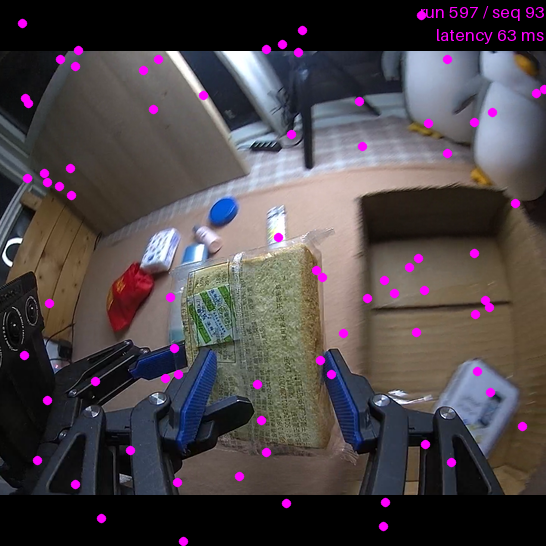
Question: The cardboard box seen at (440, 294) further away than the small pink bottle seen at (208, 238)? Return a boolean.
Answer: False

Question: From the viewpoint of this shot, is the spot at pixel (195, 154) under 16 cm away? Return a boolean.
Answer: False

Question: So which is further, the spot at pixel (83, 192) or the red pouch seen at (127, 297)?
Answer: The spot at pixel (83, 192).

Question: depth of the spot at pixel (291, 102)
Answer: 31.7 cm.

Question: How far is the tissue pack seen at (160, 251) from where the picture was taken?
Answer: 35.8 cm.

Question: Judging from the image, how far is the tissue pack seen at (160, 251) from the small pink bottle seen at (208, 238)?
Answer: 9.5 cm.

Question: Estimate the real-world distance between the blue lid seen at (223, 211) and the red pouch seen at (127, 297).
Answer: 21.5 cm.

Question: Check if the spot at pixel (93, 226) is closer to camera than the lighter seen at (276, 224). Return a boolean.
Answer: False

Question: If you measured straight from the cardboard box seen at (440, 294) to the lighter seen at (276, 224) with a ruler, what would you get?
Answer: 21.0 cm.

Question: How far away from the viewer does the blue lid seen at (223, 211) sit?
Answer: 35.7 cm.

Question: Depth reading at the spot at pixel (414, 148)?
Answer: 27.3 cm.

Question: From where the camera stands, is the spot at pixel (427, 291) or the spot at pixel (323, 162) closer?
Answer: The spot at pixel (427, 291).

